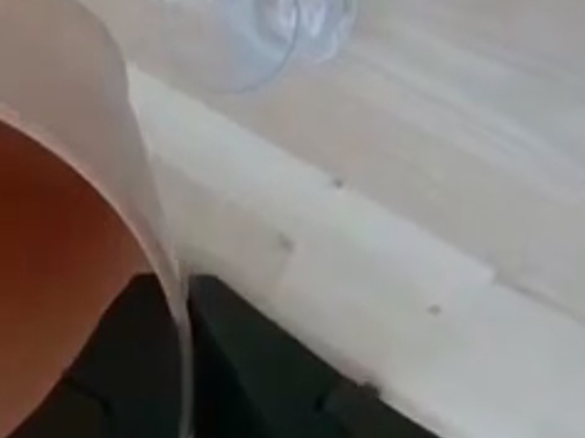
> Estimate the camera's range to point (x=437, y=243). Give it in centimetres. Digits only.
44.8
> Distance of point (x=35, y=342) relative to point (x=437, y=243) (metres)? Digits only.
0.321
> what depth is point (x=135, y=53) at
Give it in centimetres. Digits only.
49.1
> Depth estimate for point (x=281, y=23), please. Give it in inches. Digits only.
17.7
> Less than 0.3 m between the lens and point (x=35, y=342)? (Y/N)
Y.
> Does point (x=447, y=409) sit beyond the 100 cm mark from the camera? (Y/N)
N.
